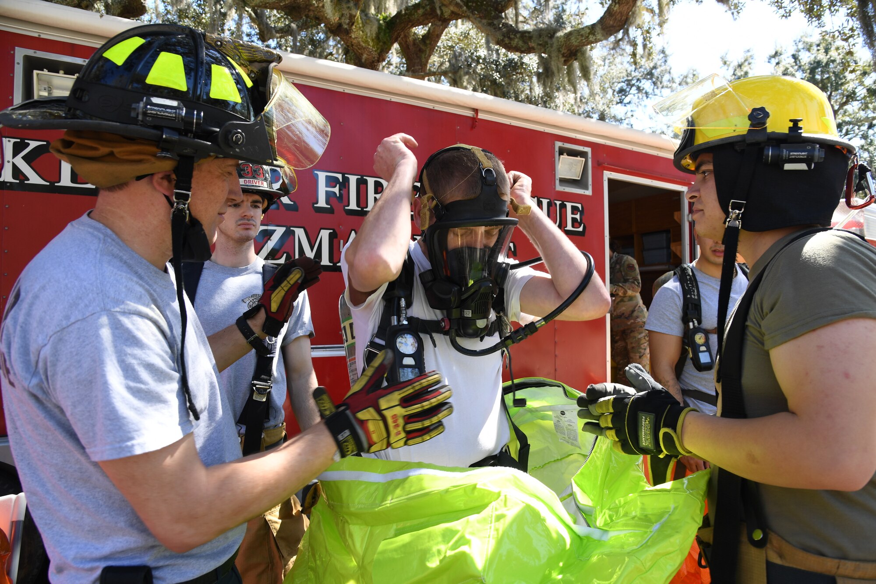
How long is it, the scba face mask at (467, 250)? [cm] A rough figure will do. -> 37
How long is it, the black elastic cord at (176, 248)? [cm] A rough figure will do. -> 36
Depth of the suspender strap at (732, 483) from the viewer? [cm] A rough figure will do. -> 102
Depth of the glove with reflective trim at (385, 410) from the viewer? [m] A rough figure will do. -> 0.96
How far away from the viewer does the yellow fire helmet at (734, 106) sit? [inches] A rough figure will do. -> 43
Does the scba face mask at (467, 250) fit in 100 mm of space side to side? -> No
